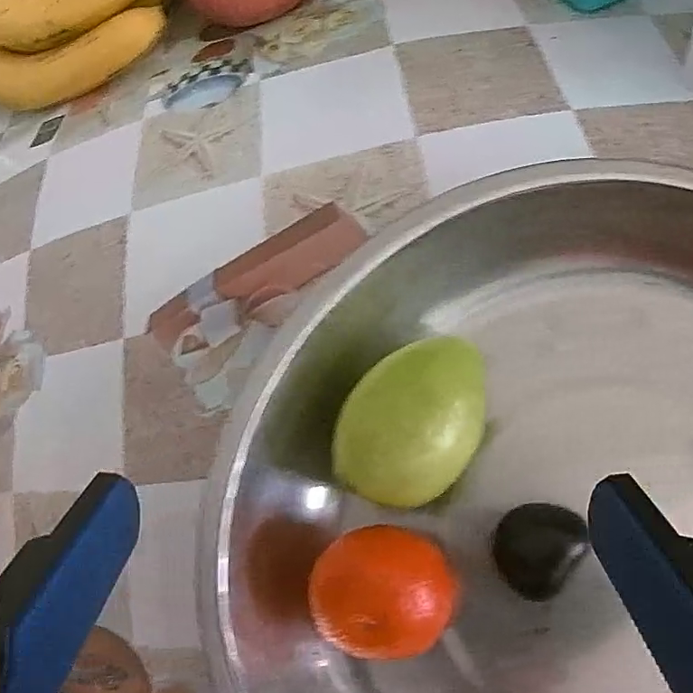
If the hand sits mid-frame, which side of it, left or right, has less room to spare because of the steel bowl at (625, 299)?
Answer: right
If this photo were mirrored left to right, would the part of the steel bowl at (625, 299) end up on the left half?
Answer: yes
